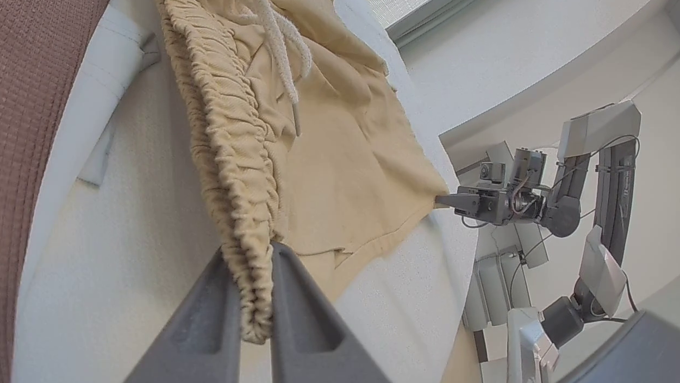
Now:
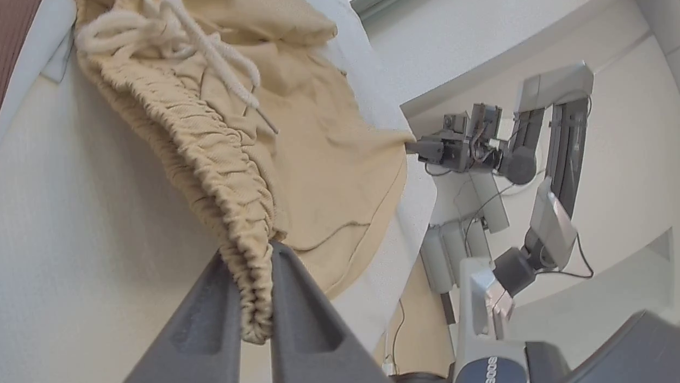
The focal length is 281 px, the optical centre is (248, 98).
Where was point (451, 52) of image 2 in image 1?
[487, 80]
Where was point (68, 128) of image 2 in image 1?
[114, 253]
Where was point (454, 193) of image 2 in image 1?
[491, 227]
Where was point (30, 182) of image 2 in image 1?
[72, 333]
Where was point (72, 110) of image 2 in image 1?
[118, 226]
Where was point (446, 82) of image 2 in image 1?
[482, 112]
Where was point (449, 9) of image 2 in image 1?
[483, 35]
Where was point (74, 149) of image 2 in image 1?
[124, 281]
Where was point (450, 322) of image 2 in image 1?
[483, 360]
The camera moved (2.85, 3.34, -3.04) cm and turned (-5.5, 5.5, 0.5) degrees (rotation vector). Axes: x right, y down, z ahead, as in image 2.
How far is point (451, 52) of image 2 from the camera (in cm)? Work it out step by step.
In image 1: (487, 80)
Lens distortion: too large to triangulate
Estimated depth ≈ 172.1 cm
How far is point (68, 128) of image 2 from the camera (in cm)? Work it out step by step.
In image 1: (114, 253)
Lens distortion: too large to triangulate
Estimated depth ≈ 11.7 cm
